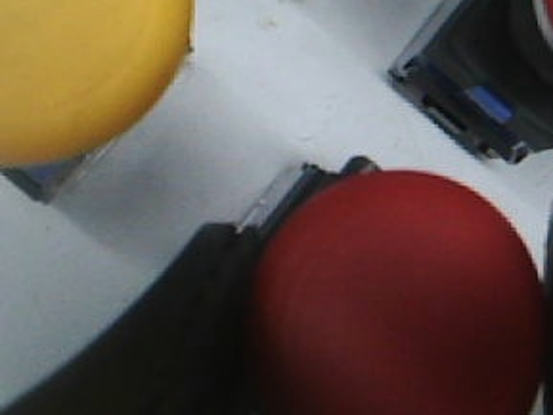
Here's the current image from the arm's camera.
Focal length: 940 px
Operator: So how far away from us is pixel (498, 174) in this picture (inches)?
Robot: About 7.7 inches
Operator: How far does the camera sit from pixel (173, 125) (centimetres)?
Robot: About 18.4 centimetres
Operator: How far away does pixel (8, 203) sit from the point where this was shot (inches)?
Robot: About 7.1 inches
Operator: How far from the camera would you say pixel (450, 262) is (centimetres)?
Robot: About 10.9 centimetres
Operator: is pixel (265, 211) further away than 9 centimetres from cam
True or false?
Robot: True
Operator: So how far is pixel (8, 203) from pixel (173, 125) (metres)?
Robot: About 0.032 metres
